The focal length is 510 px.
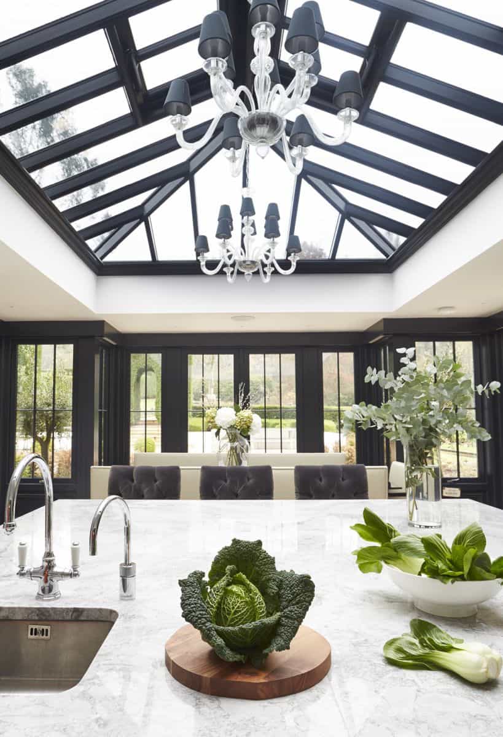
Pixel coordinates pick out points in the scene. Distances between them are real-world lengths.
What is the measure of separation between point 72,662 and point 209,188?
4.44 m

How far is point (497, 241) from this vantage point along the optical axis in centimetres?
328

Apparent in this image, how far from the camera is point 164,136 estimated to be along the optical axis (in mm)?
4133

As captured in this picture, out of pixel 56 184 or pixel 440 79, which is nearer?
pixel 440 79

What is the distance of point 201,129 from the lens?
168 inches

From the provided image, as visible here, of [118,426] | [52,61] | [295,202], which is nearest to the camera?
[52,61]

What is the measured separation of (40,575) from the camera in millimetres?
1282

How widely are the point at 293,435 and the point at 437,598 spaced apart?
601cm

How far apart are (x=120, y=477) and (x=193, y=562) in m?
1.62

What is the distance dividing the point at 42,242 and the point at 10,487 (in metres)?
3.22

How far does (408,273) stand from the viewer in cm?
514

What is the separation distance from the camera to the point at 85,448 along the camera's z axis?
19.8 ft

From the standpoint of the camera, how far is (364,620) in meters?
1.17

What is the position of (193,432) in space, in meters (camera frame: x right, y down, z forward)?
(-0.81, 0.90, 7.14)

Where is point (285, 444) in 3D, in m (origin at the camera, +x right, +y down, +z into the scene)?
(0.47, 1.05, 7.10)

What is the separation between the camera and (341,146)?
13.6 feet

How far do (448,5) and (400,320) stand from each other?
12.3ft

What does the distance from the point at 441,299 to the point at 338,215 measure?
52.5 inches

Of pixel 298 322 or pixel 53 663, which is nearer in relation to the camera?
pixel 53 663

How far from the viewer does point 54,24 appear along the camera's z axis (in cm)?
262

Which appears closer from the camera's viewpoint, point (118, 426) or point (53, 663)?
point (53, 663)

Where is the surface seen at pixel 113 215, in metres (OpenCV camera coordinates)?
(-1.33, -1.47, 4.92)

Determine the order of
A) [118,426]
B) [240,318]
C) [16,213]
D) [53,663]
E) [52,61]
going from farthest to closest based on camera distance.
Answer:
1. [118,426]
2. [240,318]
3. [16,213]
4. [52,61]
5. [53,663]
